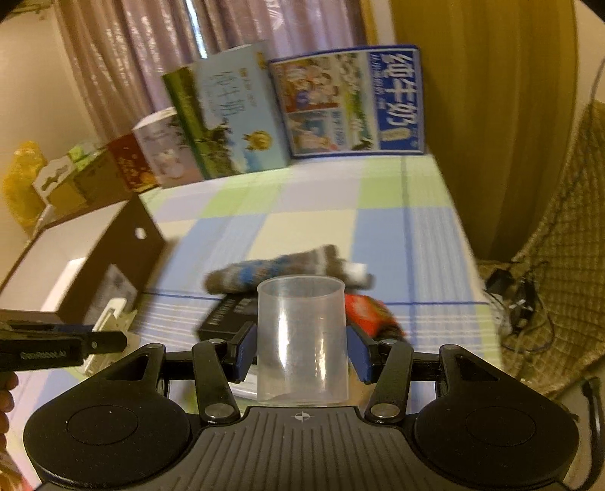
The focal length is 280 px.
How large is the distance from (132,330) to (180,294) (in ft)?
0.301

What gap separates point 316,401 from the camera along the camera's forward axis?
0.111 m

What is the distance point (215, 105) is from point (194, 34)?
108.2 centimetres

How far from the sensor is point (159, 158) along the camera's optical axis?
0.579 metres

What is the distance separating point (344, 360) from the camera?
12.0 cm

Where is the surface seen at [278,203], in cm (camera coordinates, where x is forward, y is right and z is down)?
(47.8, -4.0, -10.1)

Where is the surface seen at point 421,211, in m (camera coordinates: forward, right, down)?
(0.390, 0.177, -0.075)

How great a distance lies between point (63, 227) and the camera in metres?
0.448

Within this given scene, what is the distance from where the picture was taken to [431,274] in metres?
0.310

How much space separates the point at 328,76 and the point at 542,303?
73.5 cm

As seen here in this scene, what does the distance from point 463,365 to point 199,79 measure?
0.574 meters

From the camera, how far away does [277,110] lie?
19.71 inches

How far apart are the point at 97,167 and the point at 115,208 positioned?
100.0 cm

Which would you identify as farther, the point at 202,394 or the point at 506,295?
the point at 506,295

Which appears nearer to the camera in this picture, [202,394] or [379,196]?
[202,394]

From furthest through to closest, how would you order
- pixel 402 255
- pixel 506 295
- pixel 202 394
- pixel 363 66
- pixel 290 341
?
pixel 506 295 → pixel 363 66 → pixel 402 255 → pixel 290 341 → pixel 202 394

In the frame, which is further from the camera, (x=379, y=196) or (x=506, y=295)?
(x=506, y=295)

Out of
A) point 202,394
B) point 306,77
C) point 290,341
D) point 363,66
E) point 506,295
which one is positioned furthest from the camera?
point 506,295

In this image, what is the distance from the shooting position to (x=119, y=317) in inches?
8.38

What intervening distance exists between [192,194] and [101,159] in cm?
98.1

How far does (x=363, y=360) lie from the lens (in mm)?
100

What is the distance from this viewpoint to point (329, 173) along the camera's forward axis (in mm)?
512

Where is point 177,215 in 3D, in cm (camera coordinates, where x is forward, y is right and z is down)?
(53.2, -25.1, -9.5)
